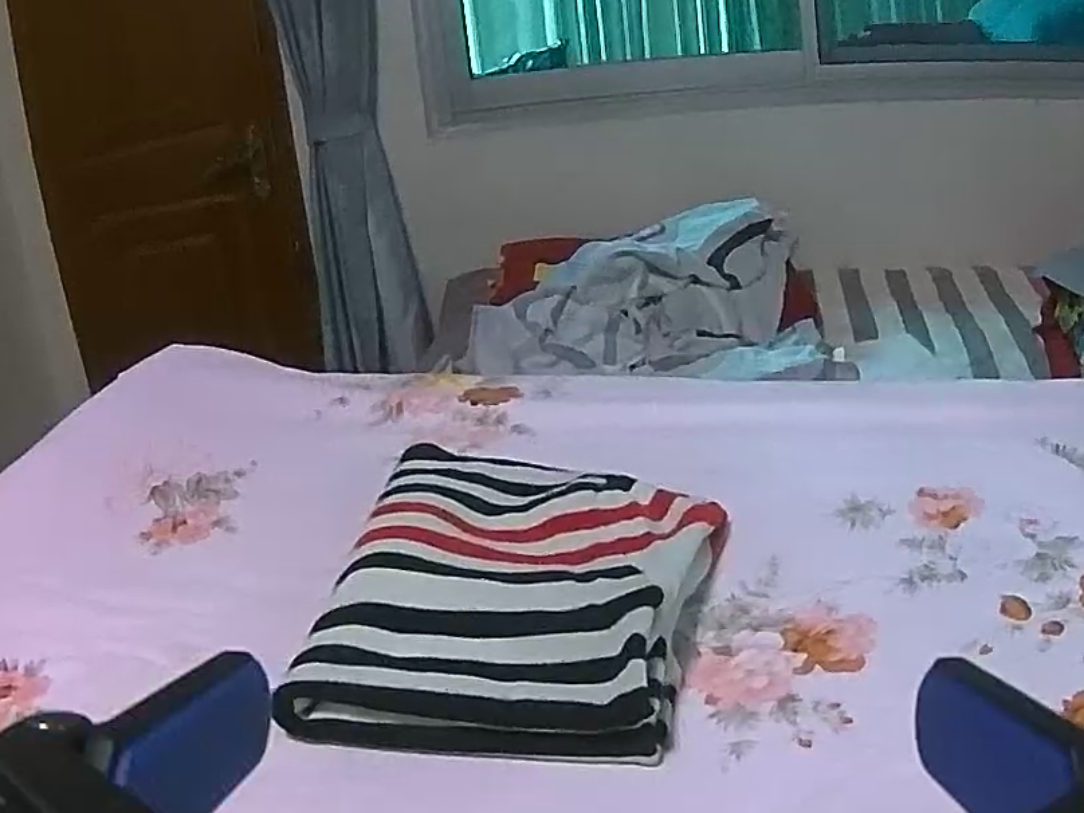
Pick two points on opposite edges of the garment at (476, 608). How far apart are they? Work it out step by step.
True size ≈ 20.4 cm
Endpoints: (335, 587), (672, 639)
Size in the image = √((672 - 335)² + (639 - 587)²) = 341 px
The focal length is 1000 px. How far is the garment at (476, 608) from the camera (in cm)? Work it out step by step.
Distance from the camera = focal length · true size / size in the image = 1000 · 20.4 / 341 = 59.8 cm
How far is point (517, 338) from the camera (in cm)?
164.8
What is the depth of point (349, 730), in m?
0.514
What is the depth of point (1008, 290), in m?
1.944
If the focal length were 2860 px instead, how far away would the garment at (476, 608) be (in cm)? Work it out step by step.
Distance from the camera = focal length · true size / size in the image = 2860 · 20.4 / 341 = 171.1 cm
